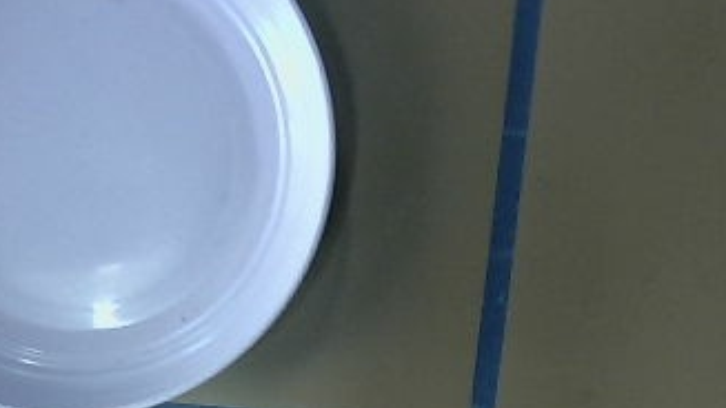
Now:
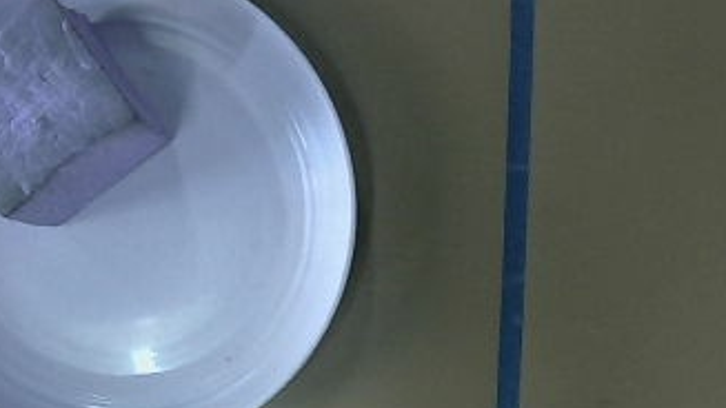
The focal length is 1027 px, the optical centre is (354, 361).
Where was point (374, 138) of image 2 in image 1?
[359, 89]
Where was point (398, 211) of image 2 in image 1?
[380, 171]
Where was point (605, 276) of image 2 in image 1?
[599, 258]
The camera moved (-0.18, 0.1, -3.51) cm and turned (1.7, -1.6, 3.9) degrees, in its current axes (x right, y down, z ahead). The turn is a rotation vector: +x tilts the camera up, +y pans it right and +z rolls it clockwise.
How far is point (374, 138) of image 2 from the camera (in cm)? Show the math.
Match in image 1: (359, 89)
Lens distortion: small
With the camera's turn undone = (359, 89) rotated by (-1.7, 1.6, -3.9) degrees = (370, 121)
Parallax in y = 121 - 138 = -17 px
Pixels from centre = 121 - 361 = -240 px
Depth = (focal length * move down - pixels from centre * move ahead) / parallax = (1027 * 0.1 - (-240) * (-3.51)) / (-17) = (102.7 - 842.4) / (-17) = -739.7 / (-17) = 43.5 cm
